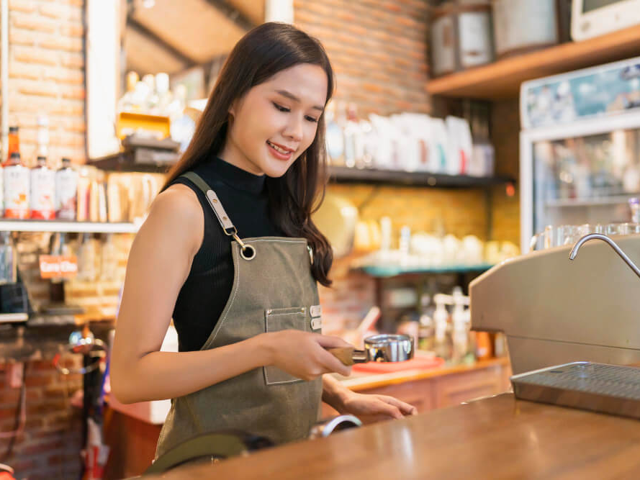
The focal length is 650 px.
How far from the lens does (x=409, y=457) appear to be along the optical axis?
2.84 ft

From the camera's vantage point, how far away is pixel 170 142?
2.78m

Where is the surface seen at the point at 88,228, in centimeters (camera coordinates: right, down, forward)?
(-95, -5, 271)

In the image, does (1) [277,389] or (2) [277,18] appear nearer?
(1) [277,389]

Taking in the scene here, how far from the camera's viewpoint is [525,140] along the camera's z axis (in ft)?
12.9

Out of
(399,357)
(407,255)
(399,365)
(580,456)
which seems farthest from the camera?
(407,255)

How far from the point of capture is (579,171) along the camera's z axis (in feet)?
12.4

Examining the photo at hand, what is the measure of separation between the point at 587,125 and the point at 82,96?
8.66ft

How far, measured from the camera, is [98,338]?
302 centimetres

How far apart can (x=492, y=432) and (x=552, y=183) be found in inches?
126

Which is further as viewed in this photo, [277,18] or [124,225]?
[277,18]

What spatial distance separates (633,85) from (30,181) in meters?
2.92

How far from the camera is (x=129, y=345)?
1.23 metres

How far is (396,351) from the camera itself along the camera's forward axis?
3.81ft

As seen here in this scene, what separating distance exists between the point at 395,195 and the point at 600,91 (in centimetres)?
143

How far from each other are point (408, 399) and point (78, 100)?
7.18ft

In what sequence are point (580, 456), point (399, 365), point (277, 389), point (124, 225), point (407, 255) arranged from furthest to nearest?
1. point (407, 255)
2. point (399, 365)
3. point (124, 225)
4. point (277, 389)
5. point (580, 456)

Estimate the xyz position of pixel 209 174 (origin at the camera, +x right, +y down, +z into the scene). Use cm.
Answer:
(-25, -15, 147)

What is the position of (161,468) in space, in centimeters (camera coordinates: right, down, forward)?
(-23, 33, 95)

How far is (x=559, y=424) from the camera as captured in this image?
1.04 meters

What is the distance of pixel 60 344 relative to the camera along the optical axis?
2.82 m

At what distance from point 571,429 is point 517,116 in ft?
13.0

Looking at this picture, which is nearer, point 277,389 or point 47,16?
point 277,389
